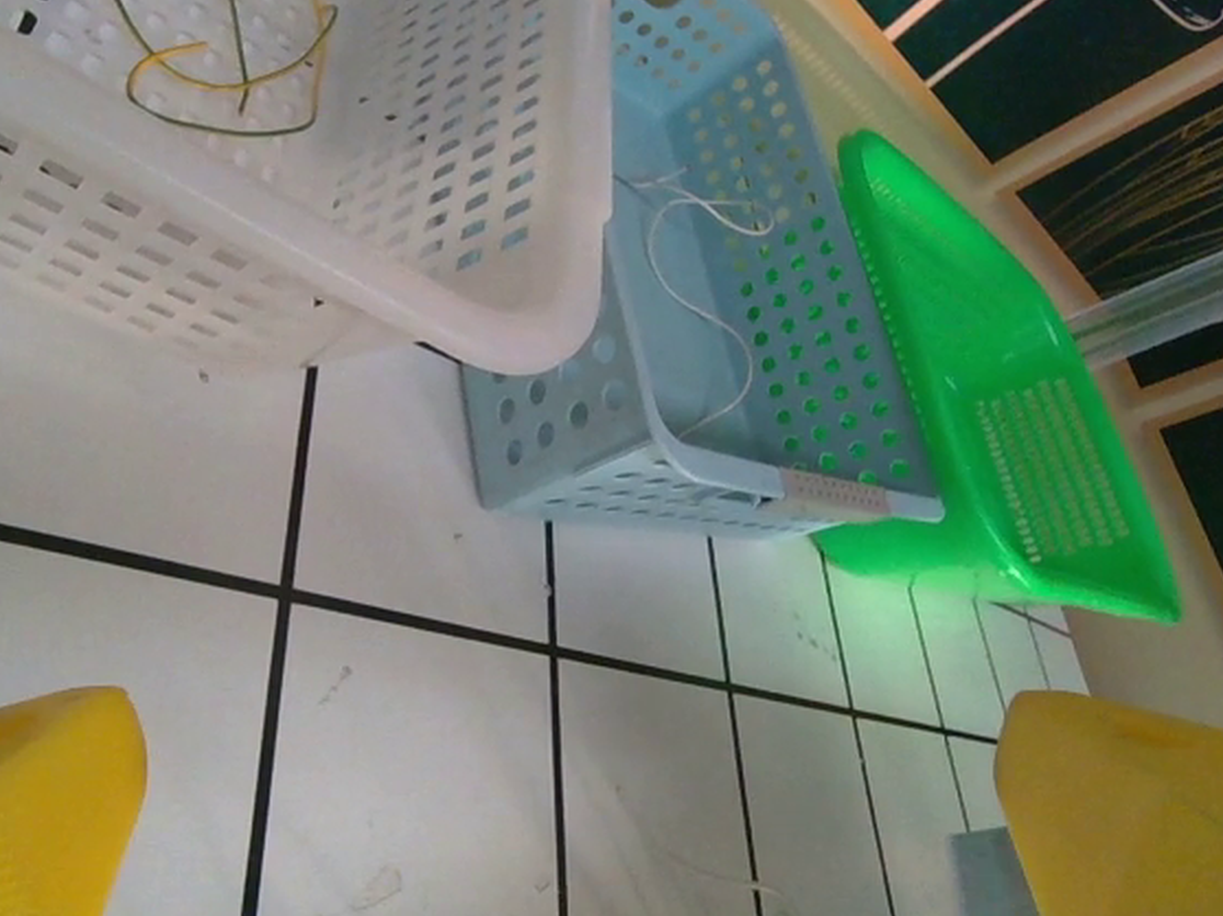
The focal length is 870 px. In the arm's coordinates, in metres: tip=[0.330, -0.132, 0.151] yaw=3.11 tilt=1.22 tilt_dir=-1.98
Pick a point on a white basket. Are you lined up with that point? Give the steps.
White basket: at (406, 213)
Spot straight below the gripper: (76, 859)
Gap right in the image ≈ 0.022 m
Gap up in the image ≈ 0.165 m
Image right, in the arm's axes = (cos(yaw), sin(yaw)) = (cos(3.11), sin(3.11)) = (-1.000, 0.032)
Image up, in the arm's axes = (-sin(yaw), cos(yaw)) = (-0.032, -1.000)
Move = gap right × image right + gap up × image up = 0.022 × (-1.000, 0.032) + 0.165 × (-0.032, -1.000) = (-0.027, -0.164) m
Target = tip + move = (0.330, -0.132) + (-0.027, -0.164) = (0.303, -0.296) m
Length of the move = √((-0.027)² + (-0.164)²) = 0.166 m
Lined up (within 0.02 m)? 0.166 ≥ 0.02, so no
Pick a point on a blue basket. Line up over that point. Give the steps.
Blue basket: at (781, 327)
Spot straight below the gripper: (76, 859)
Gap right in the image ≈ 0.253 m
Gap up in the image ≈ 0.265 m
Image right, in the arm's axes = (cos(yaw), sin(yaw)) = (cos(3.11), sin(3.11)) = (-1.000, 0.032)
Image up, in the arm's axes = (-sin(yaw), cos(yaw)) = (-0.032, -1.000)
Move = gap right × image right + gap up × image up = 0.253 × (-1.000, 0.032) + 0.265 × (-0.032, -1.000) = (-0.261, -0.257) m
Target = tip + move = (0.330, -0.132) + (-0.261, -0.257) = (0.069, -0.389) m
Length of the move = √((-0.261)² + (-0.257)²) = 0.366 m
Lined up to begin with (within 0.02 m)? 0.366 ≥ 0.02, so no
